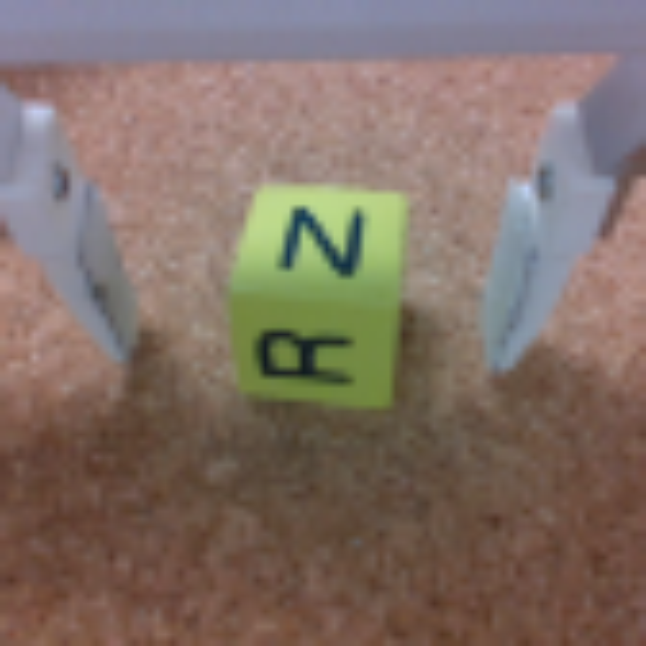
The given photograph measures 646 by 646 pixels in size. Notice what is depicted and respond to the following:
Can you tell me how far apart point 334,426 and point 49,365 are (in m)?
0.07

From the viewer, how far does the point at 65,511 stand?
16.2cm

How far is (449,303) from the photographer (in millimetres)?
201

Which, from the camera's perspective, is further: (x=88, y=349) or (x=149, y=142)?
(x=149, y=142)

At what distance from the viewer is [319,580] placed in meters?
0.15

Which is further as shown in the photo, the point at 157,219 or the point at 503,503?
the point at 157,219

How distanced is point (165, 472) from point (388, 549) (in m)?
0.05

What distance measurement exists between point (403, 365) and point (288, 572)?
57 millimetres

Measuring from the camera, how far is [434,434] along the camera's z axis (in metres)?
0.17

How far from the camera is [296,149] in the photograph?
0.814 ft

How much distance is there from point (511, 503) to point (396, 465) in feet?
0.08

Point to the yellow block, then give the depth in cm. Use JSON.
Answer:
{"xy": [319, 296], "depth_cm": 15.7}

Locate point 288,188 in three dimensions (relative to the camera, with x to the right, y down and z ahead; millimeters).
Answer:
(-9, -30, 178)

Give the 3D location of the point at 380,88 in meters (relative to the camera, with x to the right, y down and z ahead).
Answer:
(0.017, -0.079, 0.272)

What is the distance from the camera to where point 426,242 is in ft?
0.71

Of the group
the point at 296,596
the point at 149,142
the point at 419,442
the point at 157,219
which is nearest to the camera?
the point at 296,596

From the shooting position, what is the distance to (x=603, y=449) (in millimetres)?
170

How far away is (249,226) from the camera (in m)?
0.17
